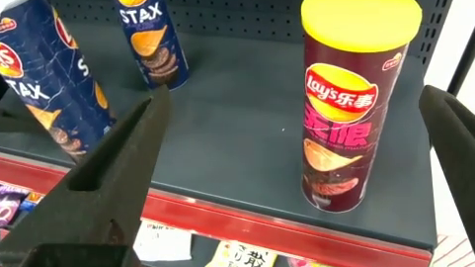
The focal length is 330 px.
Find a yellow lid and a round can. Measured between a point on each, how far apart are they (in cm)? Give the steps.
Yellow lid: at (360, 14), depth ~ 18.0 cm
Round can: at (18, 35), depth ~ 24.3 cm
Gap across the image ~ 23.8 cm
Depth gap = 24.3 - 18.0 = 6.3 cm
Distance = sqrt(gap across the image**2 + depth gap**2) = sqrt(23.8**2 + 6.3**2) = 24.6 cm
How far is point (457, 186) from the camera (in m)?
0.100
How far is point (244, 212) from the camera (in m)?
0.331
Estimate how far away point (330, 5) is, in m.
0.187
